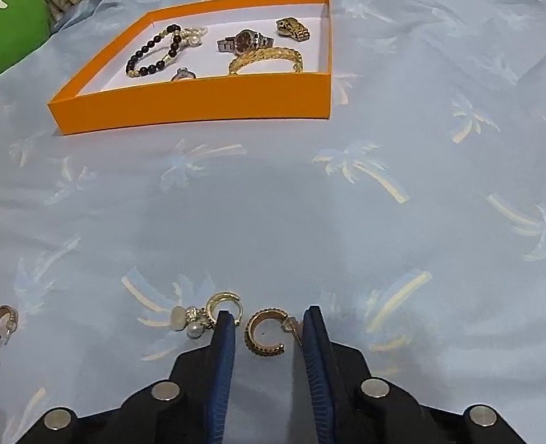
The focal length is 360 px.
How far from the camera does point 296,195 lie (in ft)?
0.569

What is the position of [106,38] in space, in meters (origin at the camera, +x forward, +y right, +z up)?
(0.391, -0.217, 0.242)

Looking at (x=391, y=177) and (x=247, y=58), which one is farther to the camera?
(x=247, y=58)

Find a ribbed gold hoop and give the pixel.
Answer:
[265, 333]

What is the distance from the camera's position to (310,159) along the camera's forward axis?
191mm

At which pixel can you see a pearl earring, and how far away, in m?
(203,316), 0.134 m

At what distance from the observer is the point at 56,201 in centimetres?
19.3

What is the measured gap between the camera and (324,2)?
0.327 meters

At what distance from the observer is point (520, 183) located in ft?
0.534

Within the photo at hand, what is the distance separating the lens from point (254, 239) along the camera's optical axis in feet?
0.519

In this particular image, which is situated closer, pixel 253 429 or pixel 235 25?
pixel 253 429

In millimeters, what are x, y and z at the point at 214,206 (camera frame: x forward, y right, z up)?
(174, -28, 7)

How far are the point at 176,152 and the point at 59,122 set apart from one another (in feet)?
0.385

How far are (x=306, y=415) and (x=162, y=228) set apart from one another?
0.109 m

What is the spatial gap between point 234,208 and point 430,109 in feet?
0.479

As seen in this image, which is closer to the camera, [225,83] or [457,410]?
[457,410]

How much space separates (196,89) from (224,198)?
80mm

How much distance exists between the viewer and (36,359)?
0.125 metres

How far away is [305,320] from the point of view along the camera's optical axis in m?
0.118
